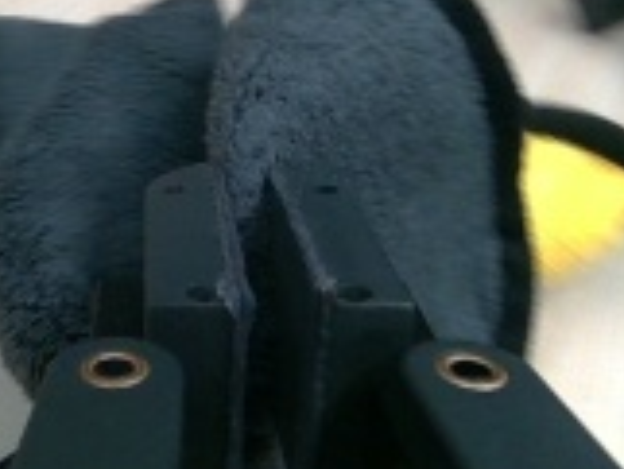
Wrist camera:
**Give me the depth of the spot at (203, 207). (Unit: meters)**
~0.10 meters

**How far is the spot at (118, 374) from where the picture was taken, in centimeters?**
~7 centimeters

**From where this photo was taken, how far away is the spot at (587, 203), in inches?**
~10 inches

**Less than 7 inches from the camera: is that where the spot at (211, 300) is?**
Yes

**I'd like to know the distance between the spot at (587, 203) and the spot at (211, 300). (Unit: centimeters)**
~21 centimeters

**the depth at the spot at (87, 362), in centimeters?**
~7 centimeters

